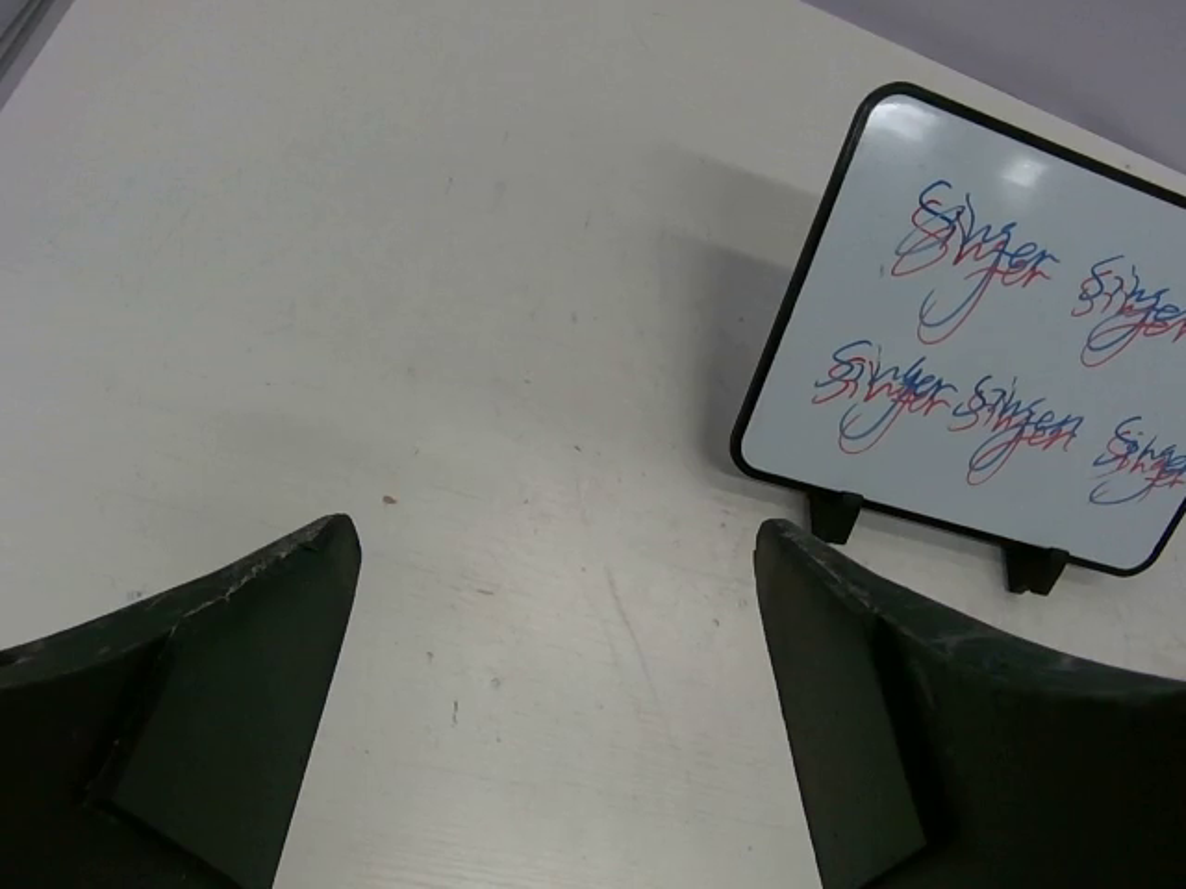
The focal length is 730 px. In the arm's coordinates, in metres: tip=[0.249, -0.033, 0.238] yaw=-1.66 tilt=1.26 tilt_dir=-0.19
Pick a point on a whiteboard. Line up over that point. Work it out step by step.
Whiteboard: pixel (973, 365)
Going straight down, the gripper lands at: (428, 645)
Error right in the image: about 0.274 m
Error up in the image: about 0.148 m
Image right, in the arm's axes = (cos(yaw), sin(yaw)) = (cos(-1.66), sin(-1.66)) = (-0.089, -0.996)
Image up, in the arm's axes = (-sin(yaw), cos(yaw)) = (0.996, -0.089)
Move = error right * image right + error up * image up = 0.274 * (-0.089, -0.996) + 0.148 * (0.996, -0.089) = (0.123, -0.286) m
Goal = tip + move = (0.249, -0.033) + (0.123, -0.286) = (0.372, -0.319) m
Length of the move = sqrt(0.123^2 + (-0.286)^2) = 0.311 m
Lined up before moving (within 0.02 m)? 0.311 >= 0.02, so no
